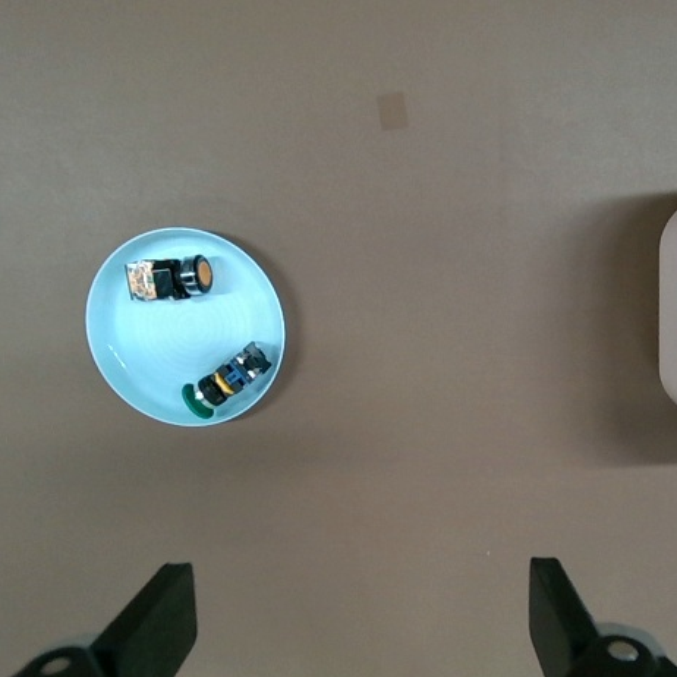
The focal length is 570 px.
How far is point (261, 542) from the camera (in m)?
0.578
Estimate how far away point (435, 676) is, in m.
0.605
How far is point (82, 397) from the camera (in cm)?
55.2
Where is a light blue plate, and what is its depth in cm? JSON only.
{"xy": [154, 348], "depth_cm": 54.0}
